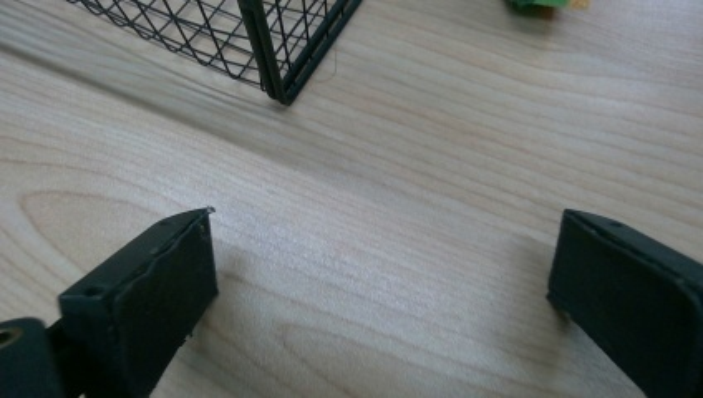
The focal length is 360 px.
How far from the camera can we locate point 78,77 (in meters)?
0.129

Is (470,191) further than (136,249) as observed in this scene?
Yes

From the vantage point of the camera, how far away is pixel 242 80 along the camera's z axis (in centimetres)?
12.7

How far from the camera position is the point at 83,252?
4.00 inches

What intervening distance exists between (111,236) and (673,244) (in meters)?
0.161

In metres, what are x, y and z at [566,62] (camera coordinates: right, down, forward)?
(0.079, -0.050, 0.131)

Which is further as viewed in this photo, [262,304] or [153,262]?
[262,304]

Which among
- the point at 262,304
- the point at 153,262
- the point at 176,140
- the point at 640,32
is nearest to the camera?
the point at 153,262

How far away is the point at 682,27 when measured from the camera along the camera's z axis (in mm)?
139

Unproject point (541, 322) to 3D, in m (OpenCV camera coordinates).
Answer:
(0.050, 0.032, 0.093)

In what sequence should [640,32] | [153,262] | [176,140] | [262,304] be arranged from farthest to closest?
[640,32], [176,140], [262,304], [153,262]

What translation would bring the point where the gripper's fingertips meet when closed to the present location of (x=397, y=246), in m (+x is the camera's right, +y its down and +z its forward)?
(0.004, 0.007, -0.010)

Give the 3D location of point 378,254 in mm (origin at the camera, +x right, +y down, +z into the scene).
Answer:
(8, 16, 101)

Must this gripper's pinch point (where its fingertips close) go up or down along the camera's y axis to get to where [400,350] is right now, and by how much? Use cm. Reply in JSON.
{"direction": "down", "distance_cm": 3.2}

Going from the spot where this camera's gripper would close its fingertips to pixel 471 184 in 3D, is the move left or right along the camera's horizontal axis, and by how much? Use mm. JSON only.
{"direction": "right", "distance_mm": 28}

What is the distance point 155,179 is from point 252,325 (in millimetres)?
55

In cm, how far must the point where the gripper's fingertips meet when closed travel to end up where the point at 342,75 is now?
5.4

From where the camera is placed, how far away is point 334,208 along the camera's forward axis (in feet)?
0.351

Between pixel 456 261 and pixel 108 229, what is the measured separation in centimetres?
10.1

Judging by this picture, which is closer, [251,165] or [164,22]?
[251,165]

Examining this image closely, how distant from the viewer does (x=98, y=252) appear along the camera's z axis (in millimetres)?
102

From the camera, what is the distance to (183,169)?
113mm

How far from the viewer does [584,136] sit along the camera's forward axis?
117mm

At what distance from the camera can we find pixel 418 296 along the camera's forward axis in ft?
0.316

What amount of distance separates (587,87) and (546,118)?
2.3cm

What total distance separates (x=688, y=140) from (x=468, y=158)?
0.240ft

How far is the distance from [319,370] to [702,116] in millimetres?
147
